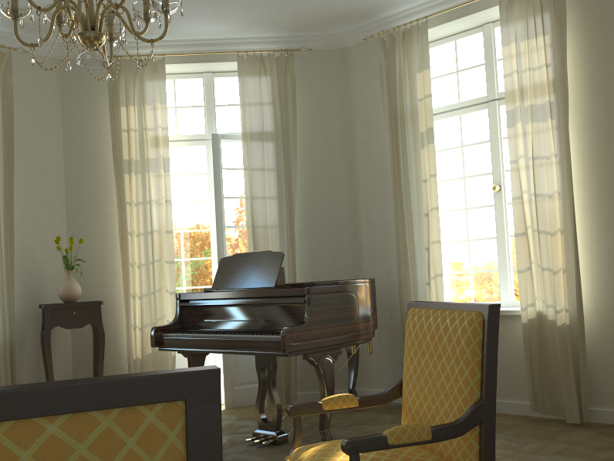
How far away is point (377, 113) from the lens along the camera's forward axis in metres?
6.60

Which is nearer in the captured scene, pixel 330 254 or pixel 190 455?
pixel 190 455

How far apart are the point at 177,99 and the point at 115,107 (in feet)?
2.42

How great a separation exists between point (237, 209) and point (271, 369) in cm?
221

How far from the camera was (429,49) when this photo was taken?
6563mm

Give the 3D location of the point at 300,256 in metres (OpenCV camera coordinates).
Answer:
(-0.06, 0.26, 6.74)

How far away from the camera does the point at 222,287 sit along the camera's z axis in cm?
521

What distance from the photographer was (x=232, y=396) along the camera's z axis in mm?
6659

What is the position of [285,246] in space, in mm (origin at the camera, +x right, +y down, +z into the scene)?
(-203, 157, 6604)

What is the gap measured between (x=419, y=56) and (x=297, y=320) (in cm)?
279

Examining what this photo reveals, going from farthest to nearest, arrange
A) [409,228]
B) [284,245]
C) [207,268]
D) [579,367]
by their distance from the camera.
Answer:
[207,268]
[284,245]
[409,228]
[579,367]

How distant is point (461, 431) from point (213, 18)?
4.98 metres

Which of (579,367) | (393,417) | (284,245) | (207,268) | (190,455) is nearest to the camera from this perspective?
(190,455)

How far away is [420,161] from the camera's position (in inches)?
237

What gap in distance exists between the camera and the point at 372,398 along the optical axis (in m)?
2.85

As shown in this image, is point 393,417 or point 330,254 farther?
point 330,254

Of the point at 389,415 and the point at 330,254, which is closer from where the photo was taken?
the point at 389,415

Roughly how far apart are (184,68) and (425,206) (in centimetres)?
289

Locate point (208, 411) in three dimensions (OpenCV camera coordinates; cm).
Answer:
(-14, 26, 100)

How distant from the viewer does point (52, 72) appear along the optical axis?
22.2 ft

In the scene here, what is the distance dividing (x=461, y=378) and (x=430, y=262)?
3.52m

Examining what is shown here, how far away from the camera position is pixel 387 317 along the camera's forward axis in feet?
21.2

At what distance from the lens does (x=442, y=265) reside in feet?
19.2
